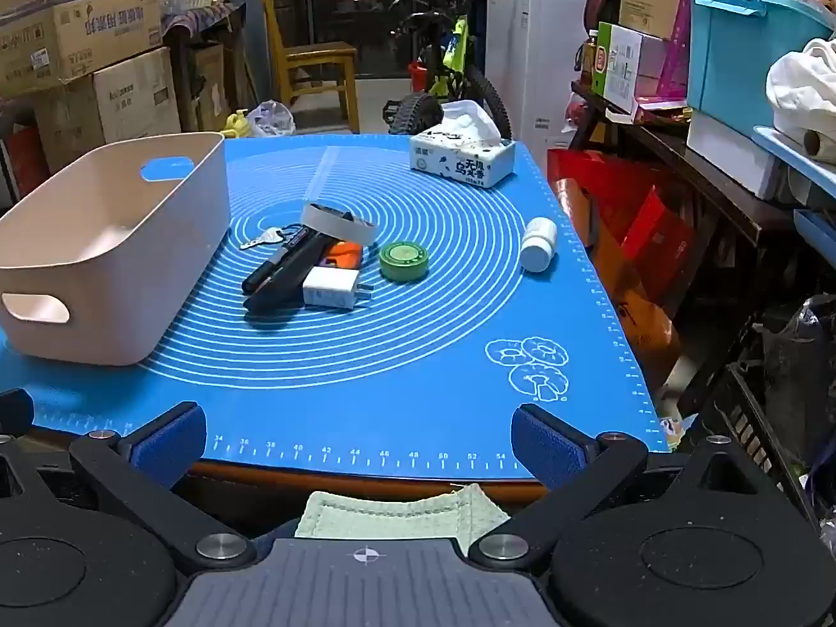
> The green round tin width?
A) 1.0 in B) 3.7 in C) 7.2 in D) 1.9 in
D) 1.9 in
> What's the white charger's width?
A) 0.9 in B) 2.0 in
B) 2.0 in
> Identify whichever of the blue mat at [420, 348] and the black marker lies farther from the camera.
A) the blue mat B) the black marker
B) the black marker
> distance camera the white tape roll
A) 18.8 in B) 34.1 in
A) 18.8 in
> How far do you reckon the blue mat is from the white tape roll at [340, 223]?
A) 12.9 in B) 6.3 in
B) 6.3 in
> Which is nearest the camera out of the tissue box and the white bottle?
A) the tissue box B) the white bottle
B) the white bottle
